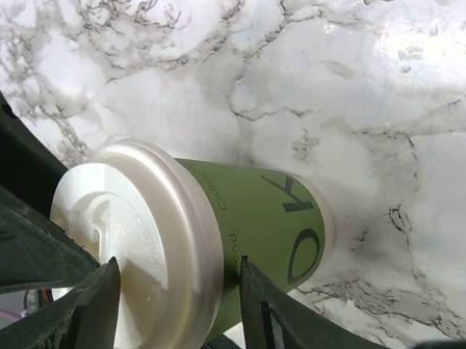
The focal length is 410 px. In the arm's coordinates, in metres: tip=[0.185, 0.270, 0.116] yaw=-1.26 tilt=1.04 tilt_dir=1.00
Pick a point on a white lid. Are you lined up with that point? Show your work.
White lid: pixel (129, 205)
Spot straight below the gripper: (179, 274)
Error right in the image ≈ -0.008 m
Error up in the image ≈ 0.026 m
Image right, in the arm's axes = (cos(yaw), sin(yaw)) = (cos(-1.26), sin(-1.26)) = (0.306, -0.952)
Image up, in the arm's axes = (-sin(yaw), cos(yaw)) = (0.952, 0.306)
Move = error right × image right + error up × image up = -0.008 × (0.306, -0.952) + 0.026 × (0.952, 0.306) = (0.022, 0.016) m
New position = tip + move = (0.185, 0.270) + (0.022, 0.016) = (0.207, 0.286) m
Distance to move = √(0.022² + 0.016²) = 0.027 m
Lined up (within 0.02 m)? 0.027 ≥ 0.02, so no
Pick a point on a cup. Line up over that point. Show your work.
Cup: pixel (178, 222)
Spot straight below the gripper: (179, 274)
Error right in the image ≈ 0.010 m
Error up in the image ≈ 0.020 m
Image right, in the arm's axes = (cos(yaw), sin(yaw)) = (cos(-1.26), sin(-1.26)) = (0.306, -0.952)
Image up, in the arm's axes = (-sin(yaw), cos(yaw)) = (0.952, 0.306)
Move = error right × image right + error up × image up = 0.010 × (0.306, -0.952) + 0.020 × (0.952, 0.306) = (0.022, -0.003) m
New position = tip + move = (0.185, 0.270) + (0.022, -0.003) = (0.207, 0.267) m
Distance to move = √(0.022² + (-0.003)²) = 0.022 m
Lined up already (within 0.02 m)? 0.022 ≥ 0.02, so no
